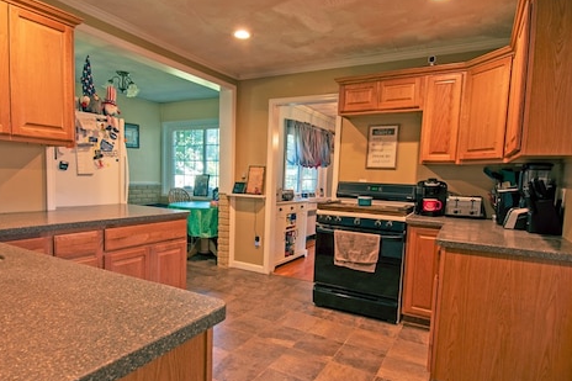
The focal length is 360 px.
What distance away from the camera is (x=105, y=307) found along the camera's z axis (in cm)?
78

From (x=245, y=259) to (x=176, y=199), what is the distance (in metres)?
2.08

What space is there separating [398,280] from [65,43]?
304 cm

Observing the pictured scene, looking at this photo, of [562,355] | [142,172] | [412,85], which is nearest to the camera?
[562,355]

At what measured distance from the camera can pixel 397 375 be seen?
7.38 ft

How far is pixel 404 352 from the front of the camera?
256 cm

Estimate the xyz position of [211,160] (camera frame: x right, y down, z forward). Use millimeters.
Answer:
(-1336, -514, 6272)

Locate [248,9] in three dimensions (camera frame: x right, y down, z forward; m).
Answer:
(-0.29, -1.36, 2.75)

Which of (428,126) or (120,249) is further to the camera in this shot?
(428,126)

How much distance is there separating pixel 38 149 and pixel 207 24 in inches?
65.5

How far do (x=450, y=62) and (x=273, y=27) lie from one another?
1.68 metres

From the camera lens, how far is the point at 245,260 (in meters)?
4.56

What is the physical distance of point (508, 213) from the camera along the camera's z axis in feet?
8.43

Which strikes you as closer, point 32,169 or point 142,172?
point 32,169

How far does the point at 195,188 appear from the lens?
6215 mm

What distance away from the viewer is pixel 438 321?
2.07 m

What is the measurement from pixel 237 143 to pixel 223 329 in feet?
8.30

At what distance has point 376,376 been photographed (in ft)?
7.27

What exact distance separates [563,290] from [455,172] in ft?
5.93

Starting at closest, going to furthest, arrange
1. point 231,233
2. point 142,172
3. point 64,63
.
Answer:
point 64,63, point 231,233, point 142,172

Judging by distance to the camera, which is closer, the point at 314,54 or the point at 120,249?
the point at 120,249

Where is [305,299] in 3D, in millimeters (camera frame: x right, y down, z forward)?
(183, 1093, 3542)

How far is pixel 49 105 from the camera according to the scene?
2236 millimetres
